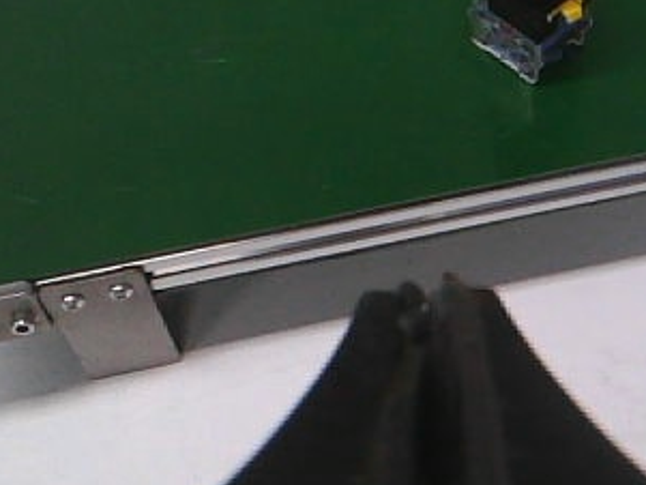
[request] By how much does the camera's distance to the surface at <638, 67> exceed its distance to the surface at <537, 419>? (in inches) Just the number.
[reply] 11.6
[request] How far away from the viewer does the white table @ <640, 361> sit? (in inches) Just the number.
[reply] 15.7
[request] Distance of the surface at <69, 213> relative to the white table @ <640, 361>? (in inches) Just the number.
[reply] 8.4
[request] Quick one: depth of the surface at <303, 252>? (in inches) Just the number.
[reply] 14.5
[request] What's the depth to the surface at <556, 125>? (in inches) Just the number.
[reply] 14.5
